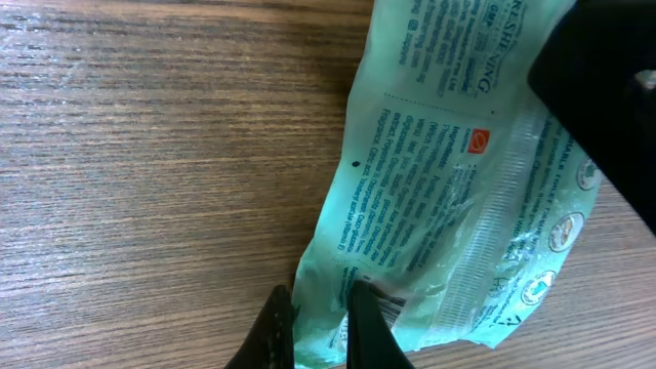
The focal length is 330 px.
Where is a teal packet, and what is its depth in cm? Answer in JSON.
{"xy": [458, 204], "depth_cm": 8.7}
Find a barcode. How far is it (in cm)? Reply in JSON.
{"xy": [391, 303], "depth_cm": 9.7}
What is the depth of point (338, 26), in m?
0.08
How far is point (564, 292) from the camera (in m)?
0.15
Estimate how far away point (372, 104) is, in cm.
7.8
